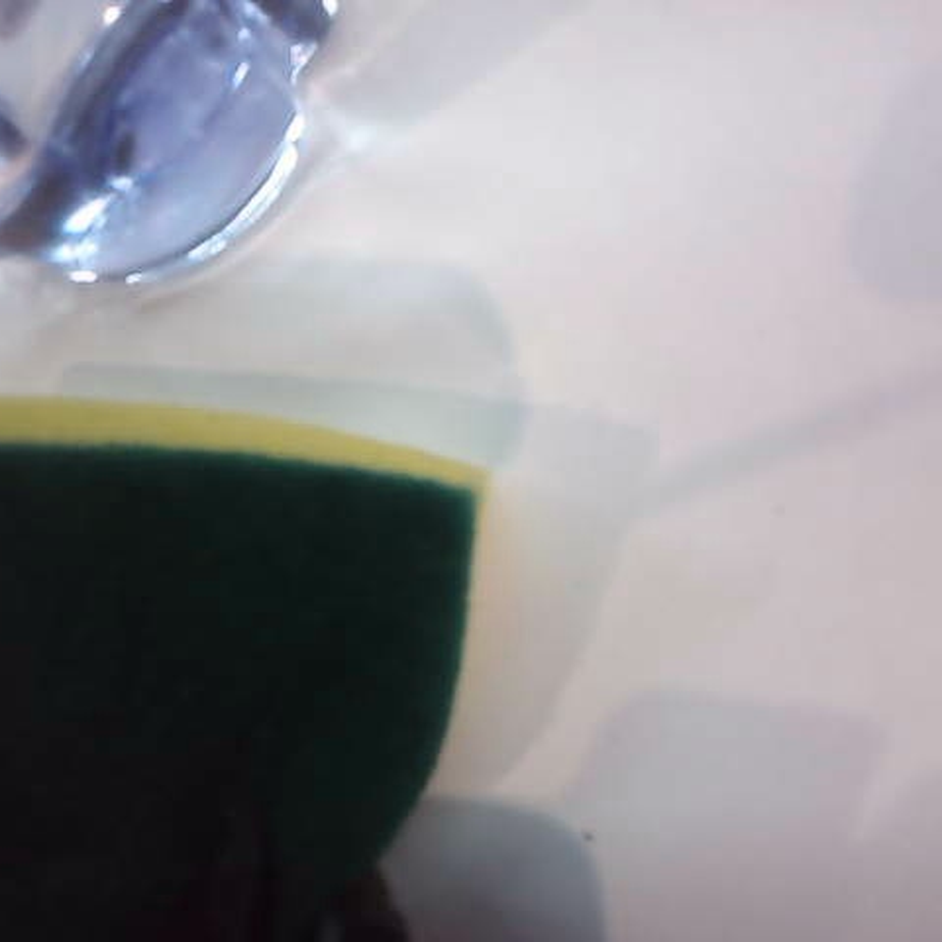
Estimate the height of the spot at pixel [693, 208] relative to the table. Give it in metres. Its height is 0.000m.
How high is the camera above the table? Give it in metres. The camera is at 0.099m.
